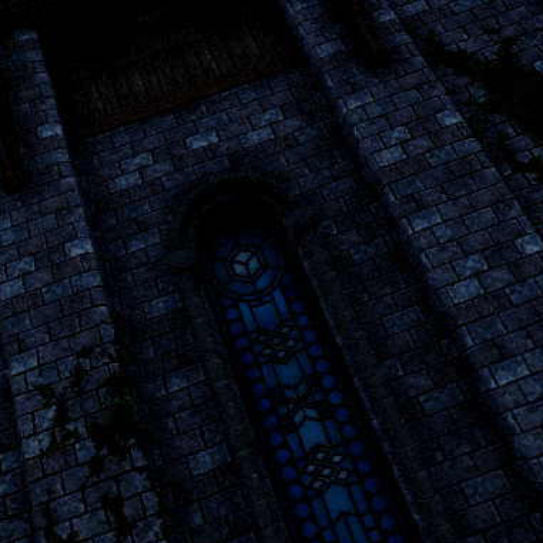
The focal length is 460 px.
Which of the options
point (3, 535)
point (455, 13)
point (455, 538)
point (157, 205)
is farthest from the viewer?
point (455, 13)

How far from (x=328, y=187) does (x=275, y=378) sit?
203 cm

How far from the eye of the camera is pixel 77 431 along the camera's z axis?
3629 mm

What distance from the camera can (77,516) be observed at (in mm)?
3368

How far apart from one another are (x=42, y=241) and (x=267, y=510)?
10.6 ft

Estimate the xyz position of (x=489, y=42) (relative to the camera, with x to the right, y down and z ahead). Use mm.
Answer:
(2416, -2541, 5531)

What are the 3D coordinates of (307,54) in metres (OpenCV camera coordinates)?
(0.38, -2.40, 5.35)

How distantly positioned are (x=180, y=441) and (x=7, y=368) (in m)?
1.84

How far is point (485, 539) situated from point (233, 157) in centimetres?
419

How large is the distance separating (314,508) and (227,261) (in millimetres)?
2619

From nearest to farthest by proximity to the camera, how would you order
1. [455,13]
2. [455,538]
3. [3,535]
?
[455,538]
[3,535]
[455,13]

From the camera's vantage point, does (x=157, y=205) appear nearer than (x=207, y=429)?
No

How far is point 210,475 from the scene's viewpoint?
3745 millimetres

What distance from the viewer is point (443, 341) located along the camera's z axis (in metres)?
4.18

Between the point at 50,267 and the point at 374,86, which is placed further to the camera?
the point at 374,86

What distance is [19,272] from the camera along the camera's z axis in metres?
4.22

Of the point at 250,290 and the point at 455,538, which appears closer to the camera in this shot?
the point at 455,538

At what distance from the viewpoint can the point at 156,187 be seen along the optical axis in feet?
16.0

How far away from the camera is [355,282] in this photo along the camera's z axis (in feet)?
14.5

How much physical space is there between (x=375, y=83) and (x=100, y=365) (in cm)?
392

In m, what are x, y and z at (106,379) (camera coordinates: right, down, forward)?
(-1.44, 0.94, 3.80)

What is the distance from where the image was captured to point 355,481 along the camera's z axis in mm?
4121

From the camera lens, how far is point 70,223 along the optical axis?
4417mm
